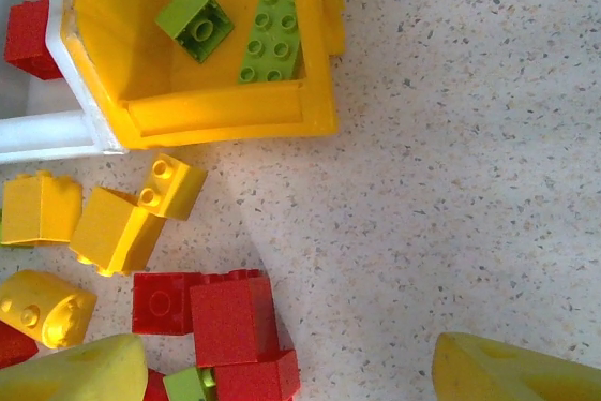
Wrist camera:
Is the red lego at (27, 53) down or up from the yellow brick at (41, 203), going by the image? up
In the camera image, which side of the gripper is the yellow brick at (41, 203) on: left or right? left
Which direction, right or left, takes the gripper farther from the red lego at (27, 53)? right
